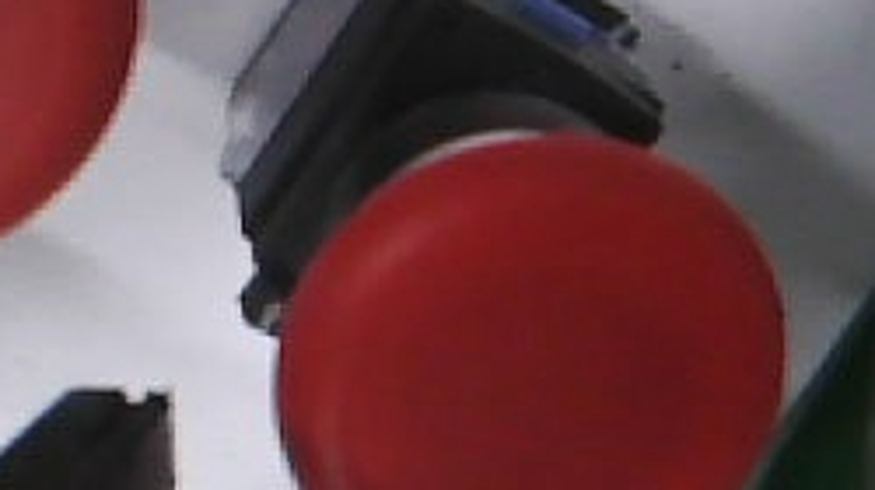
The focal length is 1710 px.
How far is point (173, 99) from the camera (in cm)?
19.0
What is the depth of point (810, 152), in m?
0.21
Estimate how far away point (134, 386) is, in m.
0.20
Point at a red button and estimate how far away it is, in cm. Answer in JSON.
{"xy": [530, 365], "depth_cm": 12.3}
